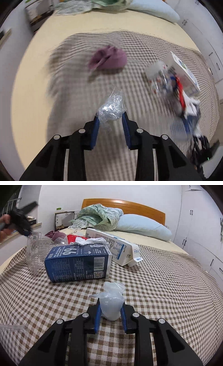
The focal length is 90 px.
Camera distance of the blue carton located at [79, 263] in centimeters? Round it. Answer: 15cm.
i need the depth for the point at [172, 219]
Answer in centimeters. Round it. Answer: 125cm.
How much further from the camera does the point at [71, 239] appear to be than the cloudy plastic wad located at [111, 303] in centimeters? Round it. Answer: 11cm.
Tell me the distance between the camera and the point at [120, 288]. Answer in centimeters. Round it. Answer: 13cm.
